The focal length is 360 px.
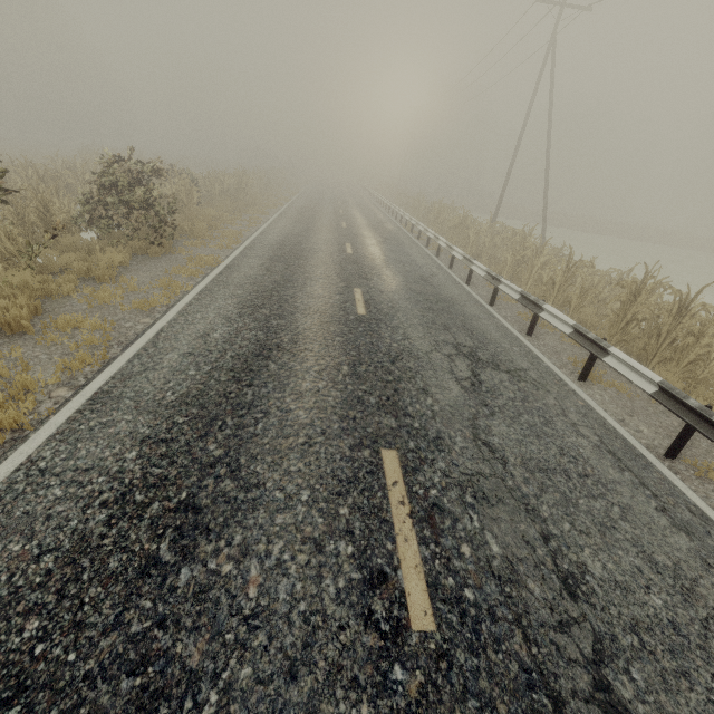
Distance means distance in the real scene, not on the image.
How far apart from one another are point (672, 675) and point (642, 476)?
7.88 ft

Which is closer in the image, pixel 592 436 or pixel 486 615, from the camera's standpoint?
pixel 486 615

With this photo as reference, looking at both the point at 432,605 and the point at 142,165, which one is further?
the point at 142,165

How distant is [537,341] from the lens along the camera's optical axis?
827cm

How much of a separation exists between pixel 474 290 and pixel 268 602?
10740mm

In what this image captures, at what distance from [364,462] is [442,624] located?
1574 millimetres

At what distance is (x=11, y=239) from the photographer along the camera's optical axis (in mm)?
7254

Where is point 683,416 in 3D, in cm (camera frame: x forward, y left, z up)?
(460, -421, -77)

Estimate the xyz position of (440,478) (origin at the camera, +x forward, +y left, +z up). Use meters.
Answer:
(3.73, -0.87, -1.27)

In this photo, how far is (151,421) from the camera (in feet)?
13.1

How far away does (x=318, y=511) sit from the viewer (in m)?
3.18

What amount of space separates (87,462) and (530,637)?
158 inches

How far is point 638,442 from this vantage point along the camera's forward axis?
5.04m

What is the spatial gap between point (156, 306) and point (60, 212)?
17.1 ft

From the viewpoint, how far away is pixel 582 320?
960 cm

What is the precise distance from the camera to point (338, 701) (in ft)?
6.81

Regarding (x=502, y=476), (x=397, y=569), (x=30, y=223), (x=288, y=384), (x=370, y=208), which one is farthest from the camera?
(x=370, y=208)

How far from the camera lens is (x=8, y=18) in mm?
33875

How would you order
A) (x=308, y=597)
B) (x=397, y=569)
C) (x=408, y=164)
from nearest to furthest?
1. (x=308, y=597)
2. (x=397, y=569)
3. (x=408, y=164)

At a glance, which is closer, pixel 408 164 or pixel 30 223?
pixel 30 223

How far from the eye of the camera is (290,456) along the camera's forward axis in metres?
3.72

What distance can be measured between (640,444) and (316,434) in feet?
14.9
